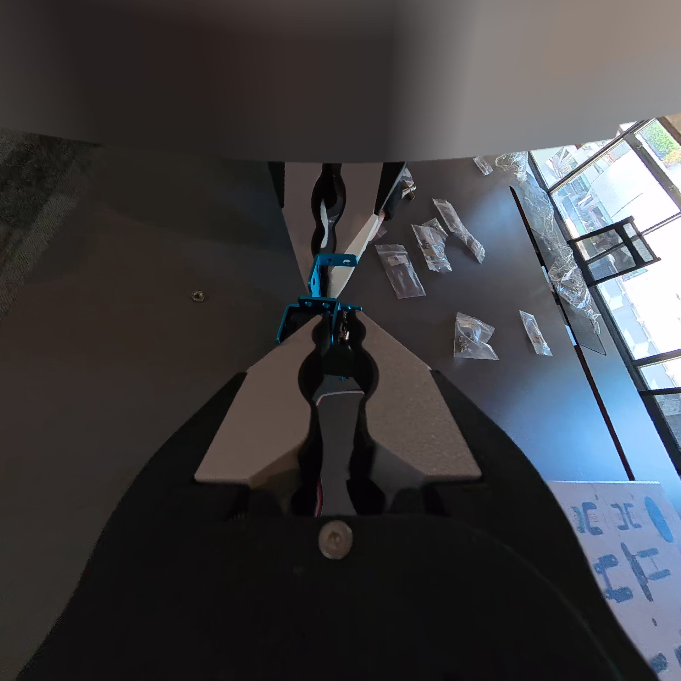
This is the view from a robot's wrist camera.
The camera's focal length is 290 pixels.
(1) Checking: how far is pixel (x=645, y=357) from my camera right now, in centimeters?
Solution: 262.9 cm
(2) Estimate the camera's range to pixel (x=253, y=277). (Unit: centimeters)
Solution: 20.3 cm
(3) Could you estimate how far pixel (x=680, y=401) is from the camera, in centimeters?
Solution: 166.6 cm
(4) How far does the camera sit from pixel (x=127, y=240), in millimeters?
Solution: 170 mm
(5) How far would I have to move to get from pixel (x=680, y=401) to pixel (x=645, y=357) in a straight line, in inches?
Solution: 50.6 in
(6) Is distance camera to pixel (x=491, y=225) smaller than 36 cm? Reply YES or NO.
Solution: NO
